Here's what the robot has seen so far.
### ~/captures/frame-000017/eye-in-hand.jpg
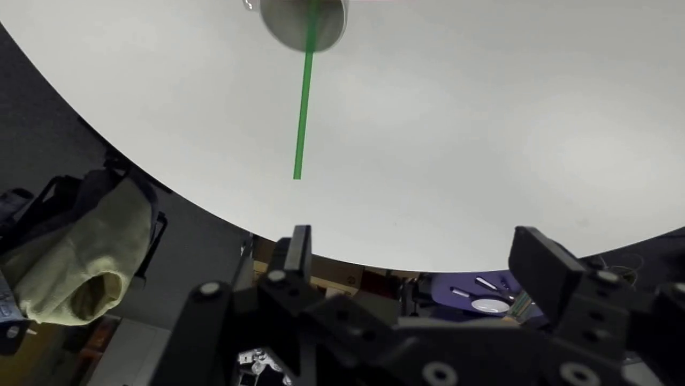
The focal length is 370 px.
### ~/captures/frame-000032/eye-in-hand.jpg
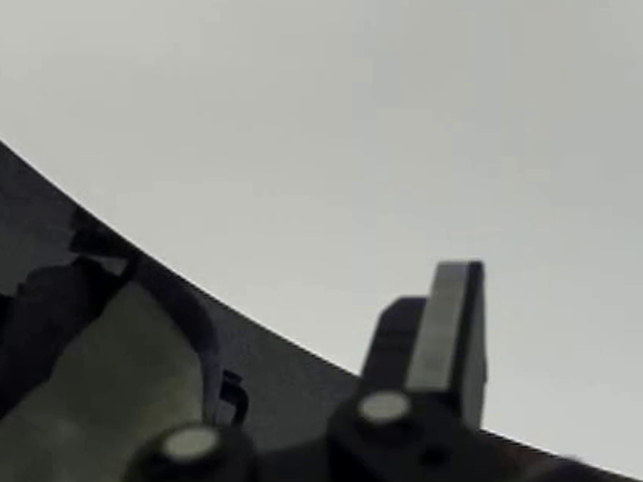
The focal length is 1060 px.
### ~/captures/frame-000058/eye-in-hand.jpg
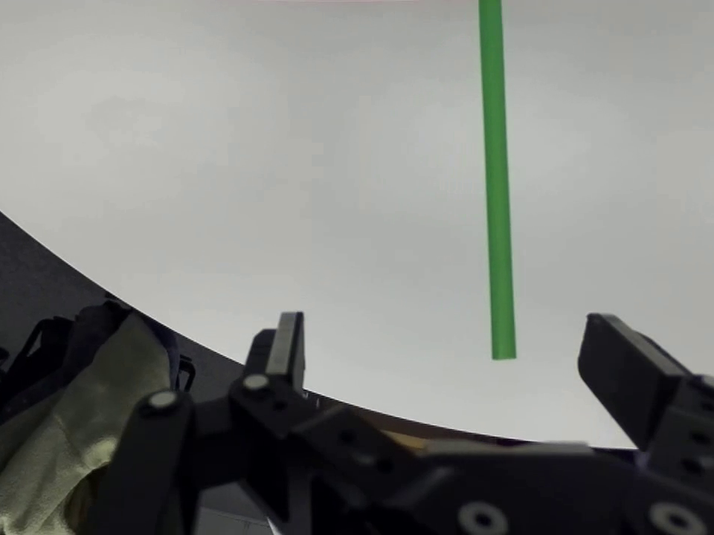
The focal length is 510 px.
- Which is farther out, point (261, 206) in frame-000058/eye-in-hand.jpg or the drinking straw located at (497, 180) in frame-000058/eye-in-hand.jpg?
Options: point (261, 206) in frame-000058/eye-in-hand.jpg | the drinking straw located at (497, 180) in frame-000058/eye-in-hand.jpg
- point (261, 206) in frame-000058/eye-in-hand.jpg
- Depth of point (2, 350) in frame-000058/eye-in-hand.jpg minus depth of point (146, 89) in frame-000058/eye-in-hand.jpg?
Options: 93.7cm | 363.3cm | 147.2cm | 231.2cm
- 93.7cm
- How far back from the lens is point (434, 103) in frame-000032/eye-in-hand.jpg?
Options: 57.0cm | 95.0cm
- 57.0cm
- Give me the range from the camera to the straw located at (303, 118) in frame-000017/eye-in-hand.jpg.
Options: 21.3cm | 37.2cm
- 37.2cm
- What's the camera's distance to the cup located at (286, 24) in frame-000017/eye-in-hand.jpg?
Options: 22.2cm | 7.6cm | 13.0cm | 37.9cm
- 37.9cm
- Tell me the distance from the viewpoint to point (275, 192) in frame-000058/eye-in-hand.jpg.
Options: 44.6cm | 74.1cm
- 44.6cm
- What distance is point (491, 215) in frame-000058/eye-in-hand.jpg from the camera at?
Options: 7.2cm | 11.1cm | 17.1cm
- 17.1cm
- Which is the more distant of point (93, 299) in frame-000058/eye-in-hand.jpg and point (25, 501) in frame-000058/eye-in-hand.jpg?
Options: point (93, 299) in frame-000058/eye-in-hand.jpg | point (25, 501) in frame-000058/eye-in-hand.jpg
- point (93, 299) in frame-000058/eye-in-hand.jpg
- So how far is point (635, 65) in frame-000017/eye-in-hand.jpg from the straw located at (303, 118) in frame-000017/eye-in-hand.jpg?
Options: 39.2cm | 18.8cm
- 39.2cm
